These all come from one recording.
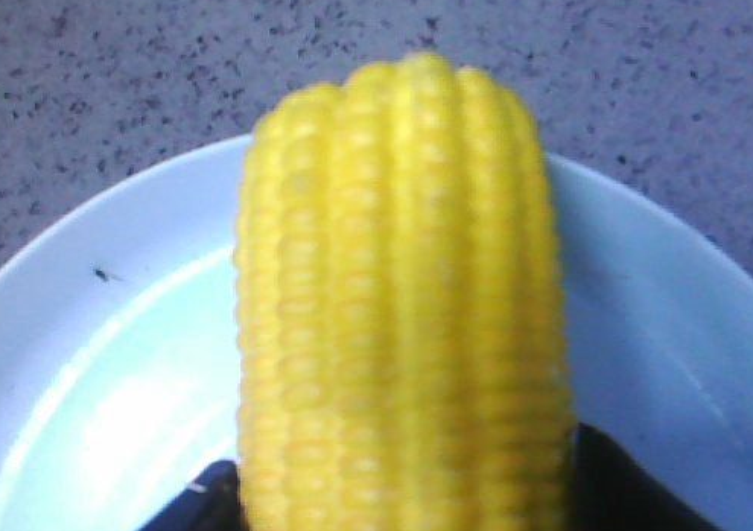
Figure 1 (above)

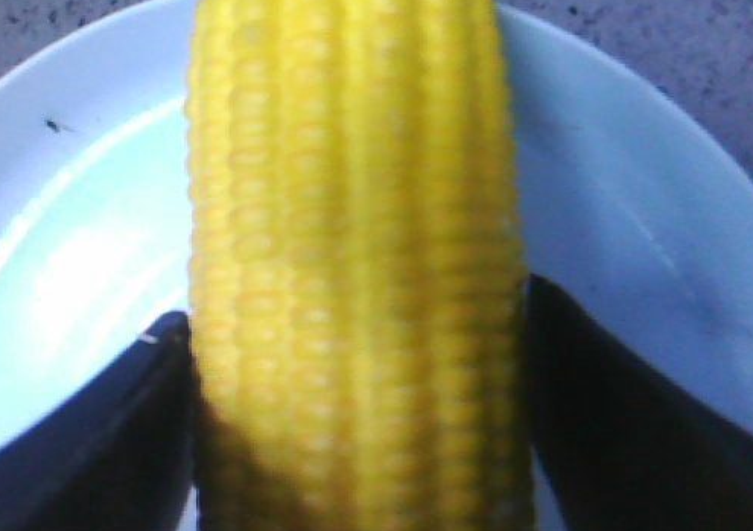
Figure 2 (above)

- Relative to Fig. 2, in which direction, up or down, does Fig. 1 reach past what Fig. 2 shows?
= up
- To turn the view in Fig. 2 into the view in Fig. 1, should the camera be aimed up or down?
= up
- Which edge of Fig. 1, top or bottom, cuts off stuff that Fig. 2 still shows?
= bottom
